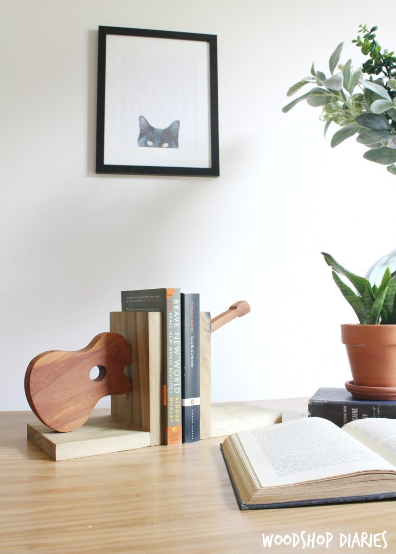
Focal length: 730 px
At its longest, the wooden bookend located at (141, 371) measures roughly 175 mm.
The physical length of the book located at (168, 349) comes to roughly 205 mm.
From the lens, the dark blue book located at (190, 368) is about 970 mm away.
